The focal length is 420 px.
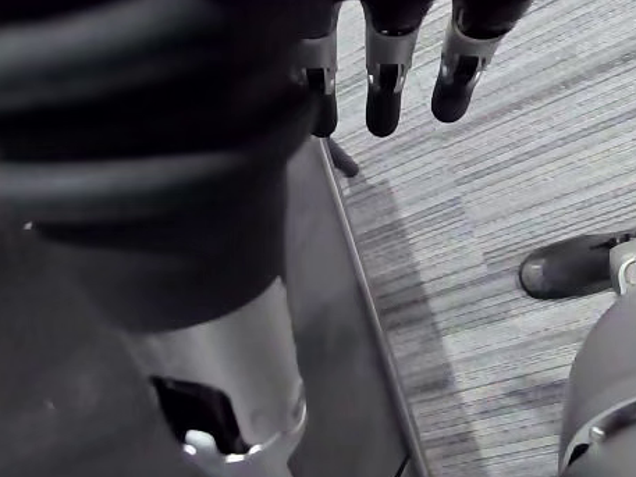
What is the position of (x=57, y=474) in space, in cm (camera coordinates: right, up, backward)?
(-7.3, -6.7, -12.5)

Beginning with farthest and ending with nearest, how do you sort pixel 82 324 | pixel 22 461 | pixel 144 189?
pixel 82 324 → pixel 22 461 → pixel 144 189

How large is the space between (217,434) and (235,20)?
7.1 cm

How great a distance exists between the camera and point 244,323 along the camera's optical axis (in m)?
0.07

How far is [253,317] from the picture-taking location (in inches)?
2.93

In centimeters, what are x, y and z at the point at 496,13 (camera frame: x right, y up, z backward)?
(4.0, 5.0, -9.0)

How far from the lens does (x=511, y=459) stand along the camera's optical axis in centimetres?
56.4

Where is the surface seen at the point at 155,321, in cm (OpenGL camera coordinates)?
(-2.5, -1.3, -6.7)

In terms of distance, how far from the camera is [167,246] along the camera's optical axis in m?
0.06

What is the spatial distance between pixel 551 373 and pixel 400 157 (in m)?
0.37

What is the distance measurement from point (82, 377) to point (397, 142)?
1.878 ft

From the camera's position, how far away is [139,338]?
7.1 centimetres

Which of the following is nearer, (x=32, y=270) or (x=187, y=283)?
(x=187, y=283)

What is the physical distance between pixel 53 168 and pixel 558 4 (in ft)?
2.25

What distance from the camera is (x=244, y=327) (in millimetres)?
73

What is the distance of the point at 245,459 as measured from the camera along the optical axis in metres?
0.09

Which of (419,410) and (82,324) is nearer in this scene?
(82,324)

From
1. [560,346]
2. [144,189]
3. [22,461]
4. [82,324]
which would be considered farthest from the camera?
[560,346]

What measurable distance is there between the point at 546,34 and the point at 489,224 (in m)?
0.27

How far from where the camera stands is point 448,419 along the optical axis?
598 mm

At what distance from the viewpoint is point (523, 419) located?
56.2 centimetres

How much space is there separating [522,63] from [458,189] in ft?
0.64

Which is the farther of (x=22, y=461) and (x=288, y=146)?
(x=22, y=461)
